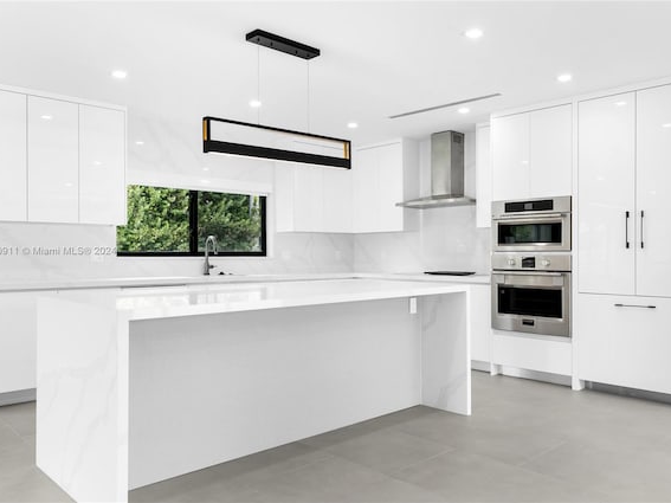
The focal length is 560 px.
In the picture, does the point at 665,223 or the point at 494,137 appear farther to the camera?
the point at 494,137

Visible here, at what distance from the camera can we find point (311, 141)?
355 centimetres

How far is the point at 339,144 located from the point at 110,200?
2.23m

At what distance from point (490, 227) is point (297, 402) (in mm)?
2842

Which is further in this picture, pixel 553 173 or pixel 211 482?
pixel 553 173

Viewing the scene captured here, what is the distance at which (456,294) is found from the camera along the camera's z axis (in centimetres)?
387

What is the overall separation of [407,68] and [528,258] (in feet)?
6.58

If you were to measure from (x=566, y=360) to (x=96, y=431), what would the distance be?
3.67m

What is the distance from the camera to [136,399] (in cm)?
261

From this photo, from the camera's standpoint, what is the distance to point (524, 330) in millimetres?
4806

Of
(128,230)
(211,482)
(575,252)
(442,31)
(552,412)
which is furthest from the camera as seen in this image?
(128,230)

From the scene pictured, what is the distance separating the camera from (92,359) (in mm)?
2307

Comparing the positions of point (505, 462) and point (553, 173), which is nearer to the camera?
point (505, 462)

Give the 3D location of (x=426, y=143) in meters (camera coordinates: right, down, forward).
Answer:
(1.05, -1.24, 6.36)

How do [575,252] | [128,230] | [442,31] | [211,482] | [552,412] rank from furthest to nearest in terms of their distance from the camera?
[128,230] → [575,252] → [552,412] → [442,31] → [211,482]

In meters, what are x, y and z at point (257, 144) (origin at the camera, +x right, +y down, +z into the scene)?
(-0.45, -0.62, 3.23)

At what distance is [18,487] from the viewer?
263cm

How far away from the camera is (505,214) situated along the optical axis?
4960mm

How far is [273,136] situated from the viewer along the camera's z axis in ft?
11.0

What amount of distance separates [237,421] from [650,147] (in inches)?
138

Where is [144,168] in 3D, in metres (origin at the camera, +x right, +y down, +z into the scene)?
(-1.87, -0.81, 5.48)

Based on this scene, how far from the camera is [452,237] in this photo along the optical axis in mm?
6170

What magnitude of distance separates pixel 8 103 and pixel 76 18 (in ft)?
5.17
